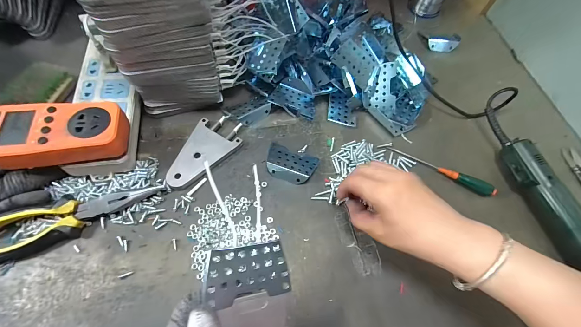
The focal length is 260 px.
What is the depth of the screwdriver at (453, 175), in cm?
37.4
